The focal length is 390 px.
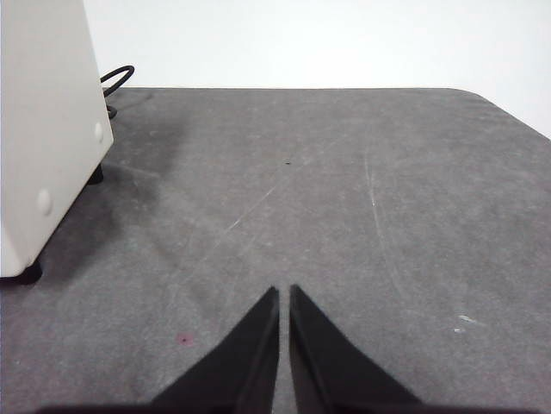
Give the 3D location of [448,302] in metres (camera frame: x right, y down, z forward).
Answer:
(0.120, 0.070, 0.283)

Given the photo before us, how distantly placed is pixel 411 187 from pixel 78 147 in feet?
1.061

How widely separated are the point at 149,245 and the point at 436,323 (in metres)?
0.228

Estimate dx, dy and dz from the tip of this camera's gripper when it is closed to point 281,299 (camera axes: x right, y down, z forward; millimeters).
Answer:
(-2, 38, 155)

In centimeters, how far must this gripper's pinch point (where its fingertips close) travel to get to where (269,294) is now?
1.3

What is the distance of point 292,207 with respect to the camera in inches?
14.89

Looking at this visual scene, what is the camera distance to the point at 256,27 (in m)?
0.632

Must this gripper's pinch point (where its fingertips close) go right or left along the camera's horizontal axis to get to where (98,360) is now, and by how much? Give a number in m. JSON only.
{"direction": "left", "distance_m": 0.111}

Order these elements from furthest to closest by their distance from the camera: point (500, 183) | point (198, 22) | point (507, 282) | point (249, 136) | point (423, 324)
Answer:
point (198, 22), point (249, 136), point (500, 183), point (507, 282), point (423, 324)

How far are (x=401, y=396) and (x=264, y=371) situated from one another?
0.032 meters

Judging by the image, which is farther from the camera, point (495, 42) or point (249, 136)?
point (495, 42)

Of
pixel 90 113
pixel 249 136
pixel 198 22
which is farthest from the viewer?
pixel 198 22

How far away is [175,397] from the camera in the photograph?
0.221ft

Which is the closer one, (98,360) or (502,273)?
(98,360)

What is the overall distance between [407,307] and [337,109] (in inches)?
16.20

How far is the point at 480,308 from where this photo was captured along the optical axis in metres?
0.279

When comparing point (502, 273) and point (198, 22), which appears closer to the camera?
point (502, 273)

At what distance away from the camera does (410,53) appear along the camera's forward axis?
0.671 m

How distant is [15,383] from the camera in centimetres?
21.9

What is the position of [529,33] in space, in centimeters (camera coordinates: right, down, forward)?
(42.0, -29.3, 65.9)

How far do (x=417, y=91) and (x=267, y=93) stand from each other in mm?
279

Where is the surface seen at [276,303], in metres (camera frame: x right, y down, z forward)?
(-0.002, 0.028, 0.111)

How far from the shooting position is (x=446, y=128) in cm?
56.4

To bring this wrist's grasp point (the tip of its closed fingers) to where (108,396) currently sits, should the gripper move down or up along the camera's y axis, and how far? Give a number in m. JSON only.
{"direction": "down", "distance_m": 0.076}

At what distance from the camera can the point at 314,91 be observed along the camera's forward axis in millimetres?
694

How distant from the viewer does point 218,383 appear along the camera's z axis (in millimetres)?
71

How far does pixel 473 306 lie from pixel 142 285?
0.787 feet
